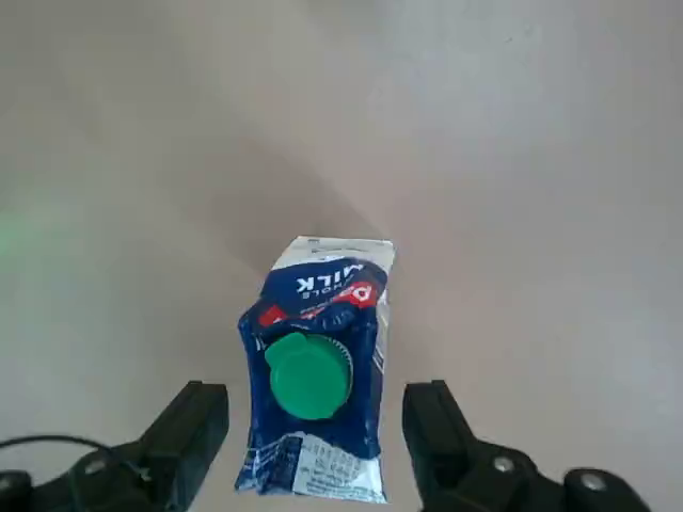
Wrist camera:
Order point [37, 148] and the milk carton at [318, 368] by distance to the camera: which is closest?
Answer: milk carton at [318, 368]
From the camera's viewpoint, is point [220, 91] closer in than point [236, 464]? (yes/no)
Answer: yes
Distance of point [565, 81] from the lens? [inches] A rough figure will do.
Answer: 11
Find which of point [281, 425] and point [638, 275] lies farther from the camera.
Answer: point [638, 275]
